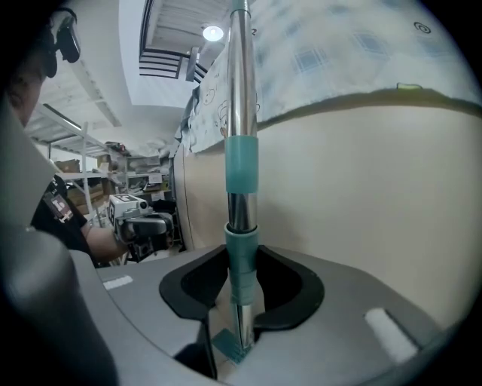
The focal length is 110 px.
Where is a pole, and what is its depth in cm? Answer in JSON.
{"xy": [241, 166], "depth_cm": 9.1}
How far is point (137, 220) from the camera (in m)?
0.169
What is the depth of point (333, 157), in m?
0.110
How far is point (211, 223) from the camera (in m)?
0.502
